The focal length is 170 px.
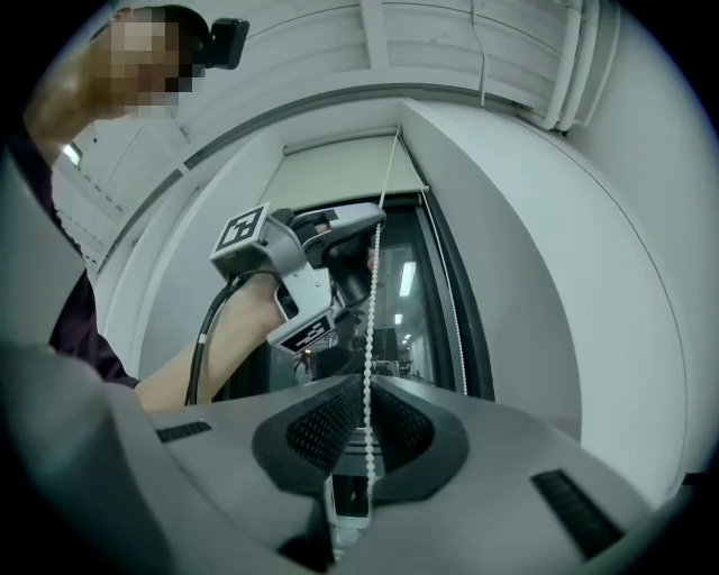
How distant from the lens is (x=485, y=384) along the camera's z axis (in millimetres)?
303

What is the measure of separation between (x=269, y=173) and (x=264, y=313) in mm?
951

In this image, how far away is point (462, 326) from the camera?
393 mm

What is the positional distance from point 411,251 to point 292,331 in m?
0.486

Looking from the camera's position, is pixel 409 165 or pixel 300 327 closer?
pixel 300 327

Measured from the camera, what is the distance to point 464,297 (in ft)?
1.292

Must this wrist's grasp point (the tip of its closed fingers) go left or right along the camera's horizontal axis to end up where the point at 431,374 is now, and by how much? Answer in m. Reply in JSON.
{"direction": "right", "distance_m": 0.186}

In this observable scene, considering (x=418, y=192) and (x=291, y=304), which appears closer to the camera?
(x=291, y=304)

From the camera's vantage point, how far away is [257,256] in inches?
5.80

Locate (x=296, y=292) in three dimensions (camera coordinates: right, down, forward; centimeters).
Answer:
(-5.5, 0.5, 13.8)

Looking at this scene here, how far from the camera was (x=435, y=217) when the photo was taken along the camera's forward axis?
51.5 centimetres

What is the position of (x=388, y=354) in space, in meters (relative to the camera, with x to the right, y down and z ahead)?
(0.071, 0.175, 0.419)

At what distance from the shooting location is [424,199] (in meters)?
0.574

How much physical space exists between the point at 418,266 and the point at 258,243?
0.461 m

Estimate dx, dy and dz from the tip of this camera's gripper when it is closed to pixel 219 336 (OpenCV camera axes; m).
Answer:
(-0.140, -0.002, 0.036)

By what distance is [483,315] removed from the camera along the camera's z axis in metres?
0.353

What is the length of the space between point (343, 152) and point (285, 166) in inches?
13.02

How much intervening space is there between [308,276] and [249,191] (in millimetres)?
780

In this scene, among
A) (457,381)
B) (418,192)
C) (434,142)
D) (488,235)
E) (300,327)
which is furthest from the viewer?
(418,192)

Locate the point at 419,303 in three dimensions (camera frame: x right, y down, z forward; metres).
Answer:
(0.166, 0.048, 0.465)

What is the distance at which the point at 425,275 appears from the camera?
1.617ft

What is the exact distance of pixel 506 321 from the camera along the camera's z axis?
0.884 ft

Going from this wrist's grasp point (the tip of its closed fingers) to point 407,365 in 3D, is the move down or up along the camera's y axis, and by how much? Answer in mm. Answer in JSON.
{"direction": "down", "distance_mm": 146}

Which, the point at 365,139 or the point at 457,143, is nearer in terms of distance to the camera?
the point at 457,143

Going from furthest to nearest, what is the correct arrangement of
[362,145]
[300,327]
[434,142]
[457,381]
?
1. [362,145]
2. [434,142]
3. [457,381]
4. [300,327]

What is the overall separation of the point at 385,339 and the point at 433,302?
0.170m

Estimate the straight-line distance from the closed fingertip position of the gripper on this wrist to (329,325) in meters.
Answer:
0.051
